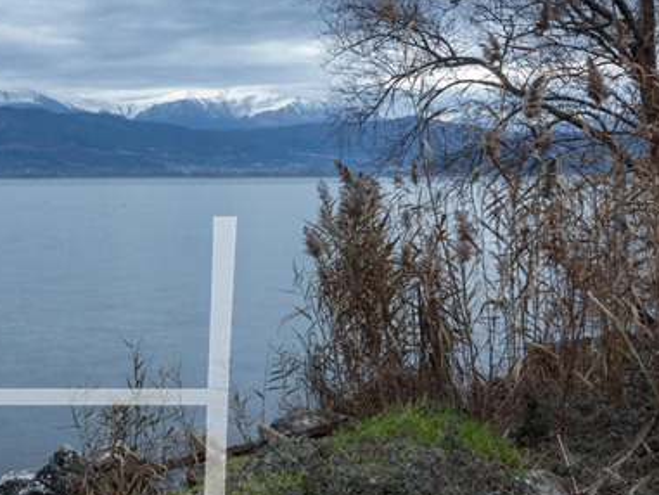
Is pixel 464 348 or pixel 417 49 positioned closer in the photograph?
pixel 464 348

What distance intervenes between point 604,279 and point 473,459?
1.38m

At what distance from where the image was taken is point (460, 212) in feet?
21.1

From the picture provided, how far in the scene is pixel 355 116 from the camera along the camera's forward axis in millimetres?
12715

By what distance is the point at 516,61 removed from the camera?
8.15 metres

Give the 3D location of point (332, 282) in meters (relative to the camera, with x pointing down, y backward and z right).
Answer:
(0.25, -6.60, 0.01)

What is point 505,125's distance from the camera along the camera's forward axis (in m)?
6.06

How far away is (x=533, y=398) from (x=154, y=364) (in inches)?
424

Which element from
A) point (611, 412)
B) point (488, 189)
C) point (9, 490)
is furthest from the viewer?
point (9, 490)

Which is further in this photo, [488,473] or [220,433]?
[220,433]

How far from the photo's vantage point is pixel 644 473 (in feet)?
14.9

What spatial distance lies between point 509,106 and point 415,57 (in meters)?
4.48

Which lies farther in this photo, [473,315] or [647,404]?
[473,315]

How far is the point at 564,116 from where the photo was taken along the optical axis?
5.33m

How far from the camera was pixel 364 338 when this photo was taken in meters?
6.57

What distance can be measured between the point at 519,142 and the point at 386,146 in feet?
21.9

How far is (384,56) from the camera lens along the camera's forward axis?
12.3 metres

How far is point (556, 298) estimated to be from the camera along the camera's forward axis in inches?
220

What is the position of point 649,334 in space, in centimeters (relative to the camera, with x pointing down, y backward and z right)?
(43, -485, 161)

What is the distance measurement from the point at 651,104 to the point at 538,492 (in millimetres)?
2376

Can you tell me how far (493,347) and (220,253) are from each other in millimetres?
2232

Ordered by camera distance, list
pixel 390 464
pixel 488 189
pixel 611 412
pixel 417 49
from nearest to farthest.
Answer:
1. pixel 390 464
2. pixel 611 412
3. pixel 488 189
4. pixel 417 49

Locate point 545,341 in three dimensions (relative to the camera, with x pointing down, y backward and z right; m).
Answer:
(0.56, -5.73, 1.29)
